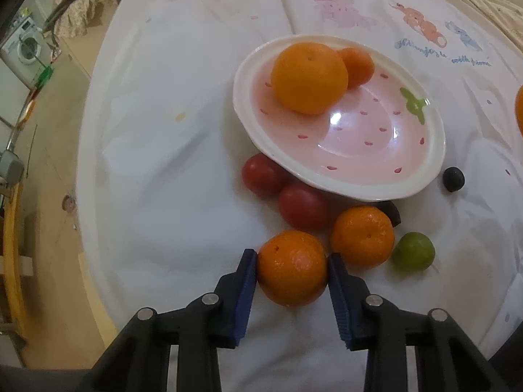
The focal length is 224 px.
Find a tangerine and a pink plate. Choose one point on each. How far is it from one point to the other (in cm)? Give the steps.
Tangerine: pixel (292, 268), depth: about 10.3 cm
Pink plate: pixel (363, 132), depth: about 19.0 cm
Gap in the image plane: about 11.5 cm
Depth gap = 19.0 - 10.3 = 8.7 cm
Straight-line distance = sqrt(gap in the image plane^2 + depth gap^2) = sqrt(11.5^2 + 8.7^2) = 14.4 cm
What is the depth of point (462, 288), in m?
0.138
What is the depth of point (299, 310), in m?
0.130
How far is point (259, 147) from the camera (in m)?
0.138
